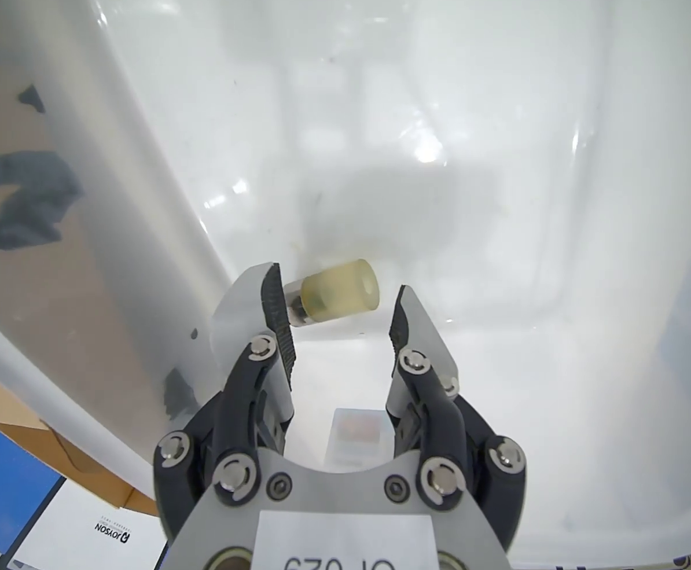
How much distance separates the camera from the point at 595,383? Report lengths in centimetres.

16.8

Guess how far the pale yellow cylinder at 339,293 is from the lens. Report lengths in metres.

0.122

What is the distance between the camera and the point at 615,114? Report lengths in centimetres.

9.6

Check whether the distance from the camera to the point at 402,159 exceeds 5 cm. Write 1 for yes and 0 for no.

1

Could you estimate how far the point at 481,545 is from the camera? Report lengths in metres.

0.050

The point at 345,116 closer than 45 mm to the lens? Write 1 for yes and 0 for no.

0

